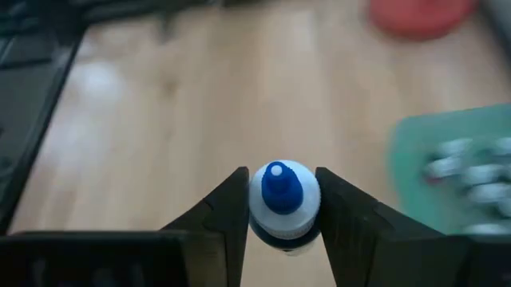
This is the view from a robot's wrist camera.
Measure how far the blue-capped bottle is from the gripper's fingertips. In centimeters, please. roughly 2.9 centimetres
